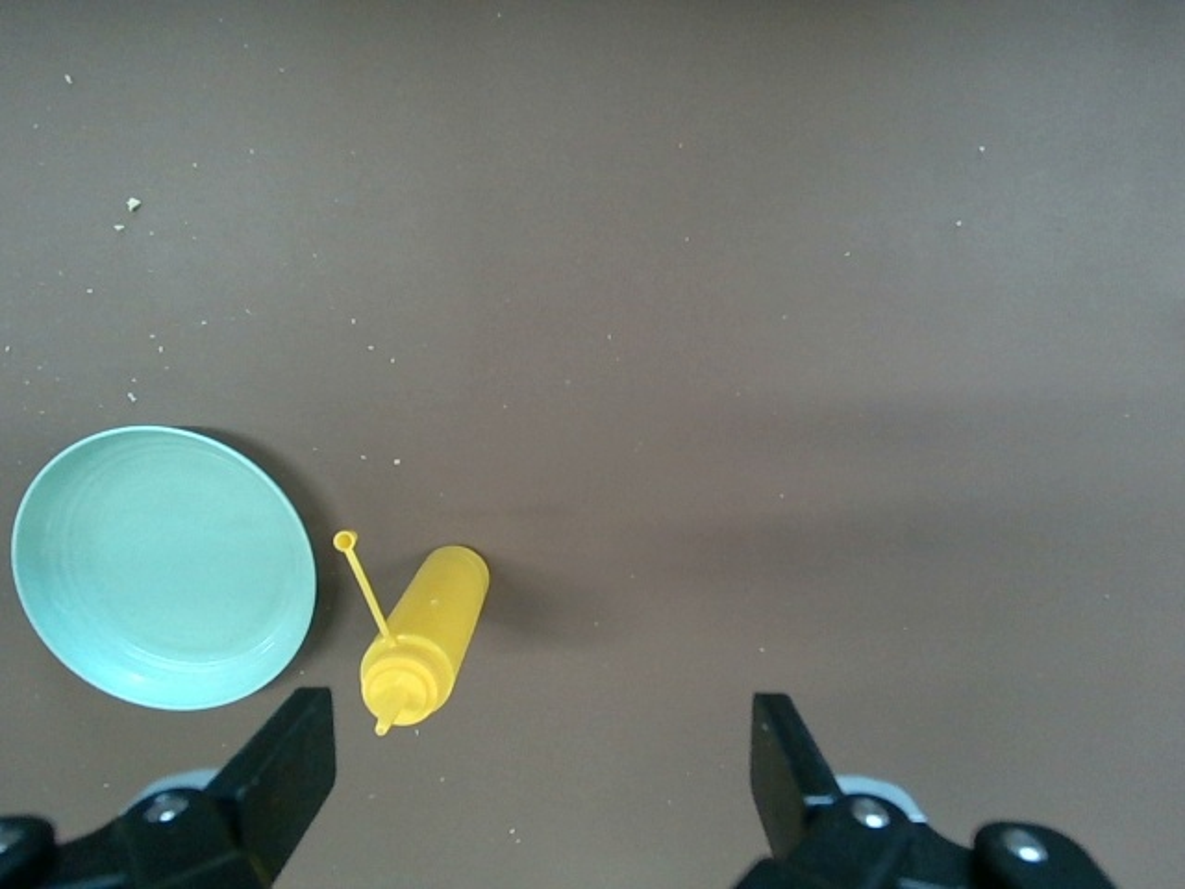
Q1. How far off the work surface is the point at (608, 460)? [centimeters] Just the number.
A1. 0.0

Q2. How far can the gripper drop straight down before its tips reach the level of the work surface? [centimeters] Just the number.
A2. 32.2

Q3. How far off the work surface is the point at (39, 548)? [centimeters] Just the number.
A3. 1.8

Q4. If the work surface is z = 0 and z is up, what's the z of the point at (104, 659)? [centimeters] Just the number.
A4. 1.6

